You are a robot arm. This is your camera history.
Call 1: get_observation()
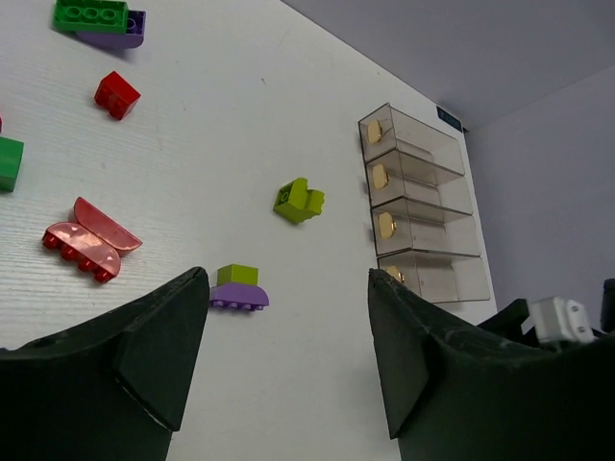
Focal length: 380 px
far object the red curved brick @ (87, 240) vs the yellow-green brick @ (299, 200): yellow-green brick
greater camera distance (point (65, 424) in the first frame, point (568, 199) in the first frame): point (568, 199) in the first frame
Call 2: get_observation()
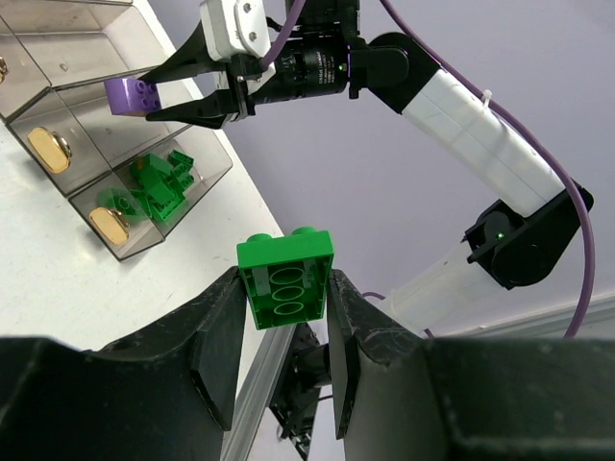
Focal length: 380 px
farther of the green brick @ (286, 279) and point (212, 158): point (212, 158)
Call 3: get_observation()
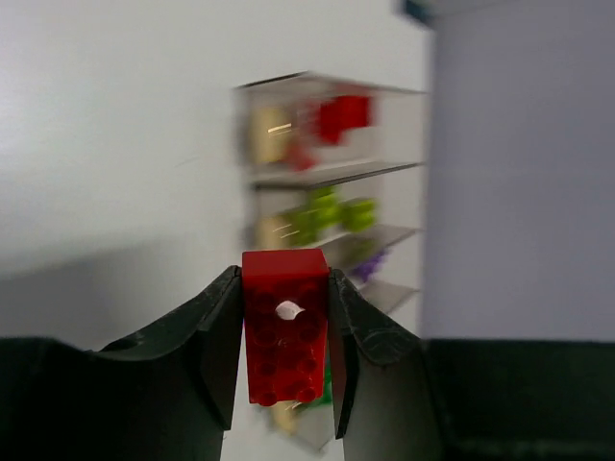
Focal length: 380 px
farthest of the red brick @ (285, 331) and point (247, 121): point (247, 121)
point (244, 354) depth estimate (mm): 338
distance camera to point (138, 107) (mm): 241
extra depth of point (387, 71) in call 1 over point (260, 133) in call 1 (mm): 261
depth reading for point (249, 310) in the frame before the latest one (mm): 564
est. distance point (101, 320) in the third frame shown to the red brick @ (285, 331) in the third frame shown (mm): 153
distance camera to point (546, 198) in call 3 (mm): 560
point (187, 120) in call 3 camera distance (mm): 271
